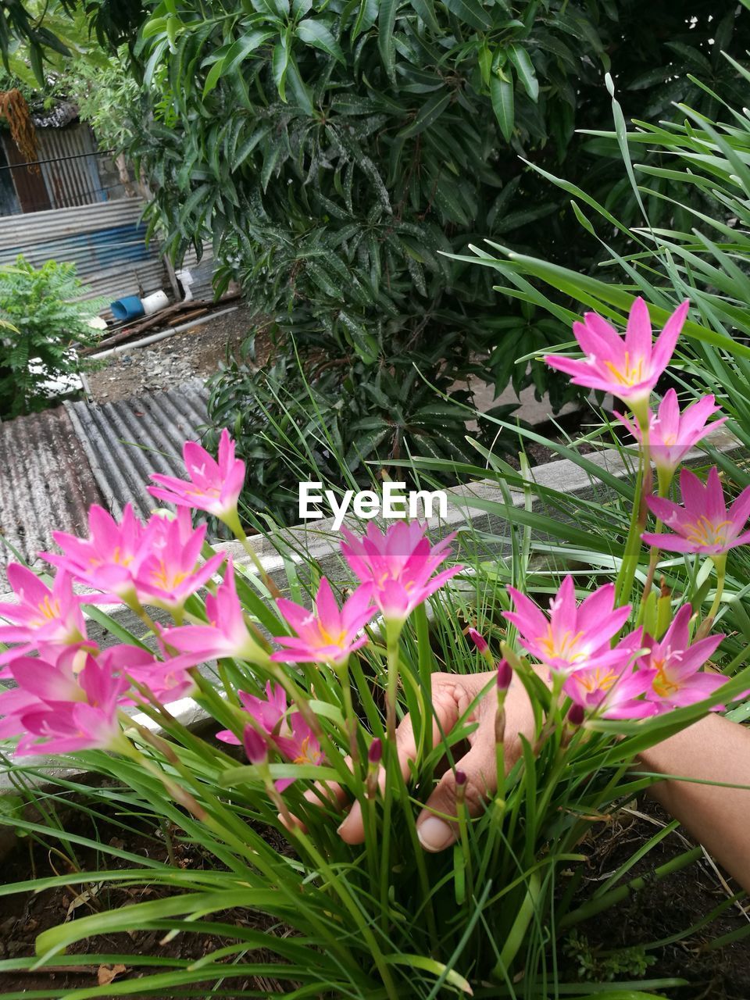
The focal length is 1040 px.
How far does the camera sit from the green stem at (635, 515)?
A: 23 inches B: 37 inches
A

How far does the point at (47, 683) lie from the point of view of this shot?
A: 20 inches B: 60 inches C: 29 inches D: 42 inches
A

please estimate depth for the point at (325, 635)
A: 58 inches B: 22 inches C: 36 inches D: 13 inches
B

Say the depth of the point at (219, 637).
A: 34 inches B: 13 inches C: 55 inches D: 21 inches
D

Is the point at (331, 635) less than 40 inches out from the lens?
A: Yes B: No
A

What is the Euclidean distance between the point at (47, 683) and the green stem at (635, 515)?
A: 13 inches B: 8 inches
A

